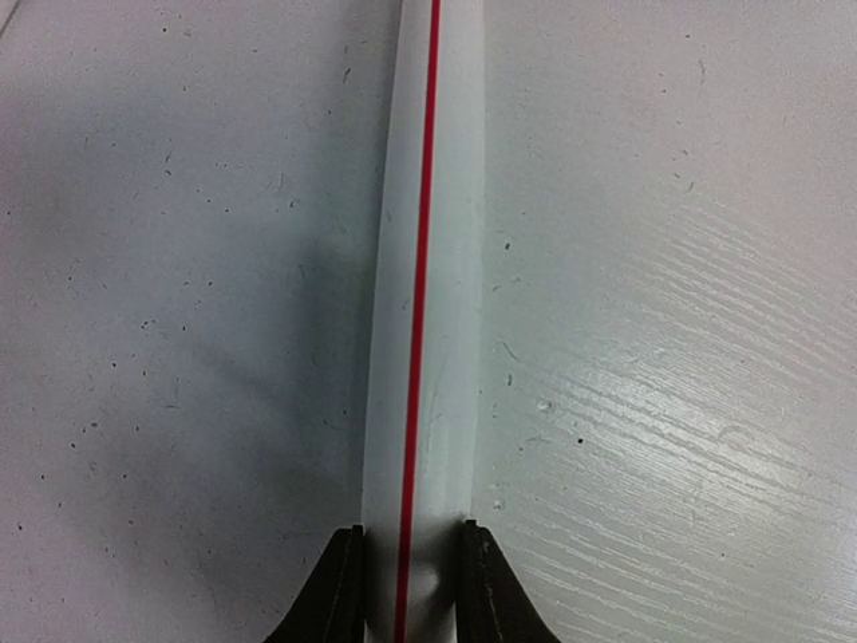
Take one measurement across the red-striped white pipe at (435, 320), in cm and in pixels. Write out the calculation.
True size: about 2.7 cm
Edge pixels: (373, 318), (478, 323)
Size in the image = sqrt((478 - 373)^2 + (323 - 318)^2) = 105 px
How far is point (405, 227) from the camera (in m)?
0.12
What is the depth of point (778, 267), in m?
0.10
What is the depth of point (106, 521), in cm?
12.9
